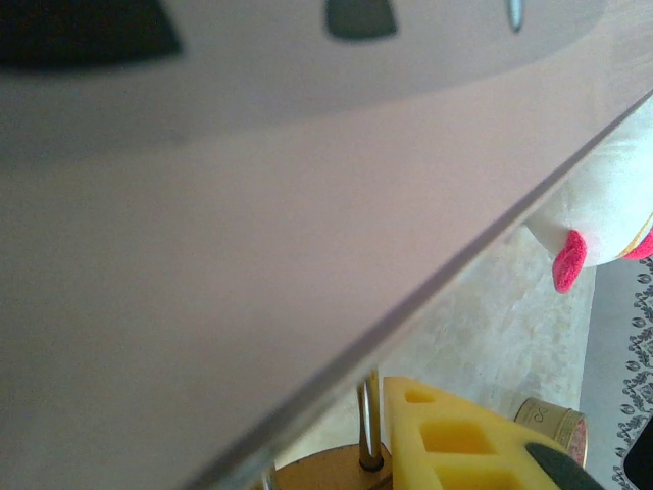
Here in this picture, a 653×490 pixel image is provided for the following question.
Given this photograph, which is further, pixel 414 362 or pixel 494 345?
pixel 494 345

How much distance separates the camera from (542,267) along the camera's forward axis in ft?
1.113

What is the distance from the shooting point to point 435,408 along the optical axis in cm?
7.3

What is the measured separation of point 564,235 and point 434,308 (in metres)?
0.098

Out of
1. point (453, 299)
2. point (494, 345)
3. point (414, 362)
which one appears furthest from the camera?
point (494, 345)

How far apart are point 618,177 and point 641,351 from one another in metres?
0.459

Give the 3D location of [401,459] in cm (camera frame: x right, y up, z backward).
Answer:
(1.2, -3.2, -6.0)

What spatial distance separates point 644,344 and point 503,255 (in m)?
0.422

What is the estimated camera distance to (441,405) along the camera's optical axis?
74 mm

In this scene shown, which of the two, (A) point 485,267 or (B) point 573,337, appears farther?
(B) point 573,337

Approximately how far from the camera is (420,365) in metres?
0.204

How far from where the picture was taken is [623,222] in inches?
8.64

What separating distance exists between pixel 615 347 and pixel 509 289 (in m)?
0.396

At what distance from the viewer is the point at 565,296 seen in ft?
1.340

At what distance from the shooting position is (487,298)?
25.8 centimetres

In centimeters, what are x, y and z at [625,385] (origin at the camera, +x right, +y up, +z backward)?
(41.7, -18.6, -54.0)

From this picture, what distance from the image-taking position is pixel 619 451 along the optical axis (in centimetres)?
53.7
